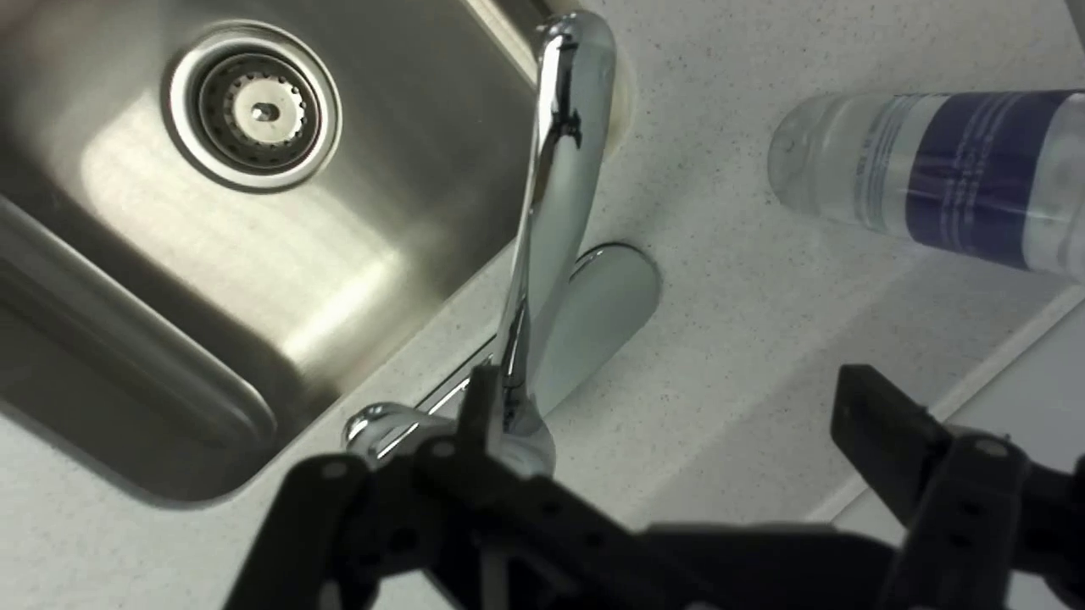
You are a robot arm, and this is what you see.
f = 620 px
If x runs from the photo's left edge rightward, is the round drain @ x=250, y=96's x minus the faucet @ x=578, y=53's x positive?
No
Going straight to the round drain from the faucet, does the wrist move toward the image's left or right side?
Left
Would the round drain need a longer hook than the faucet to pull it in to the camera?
Yes
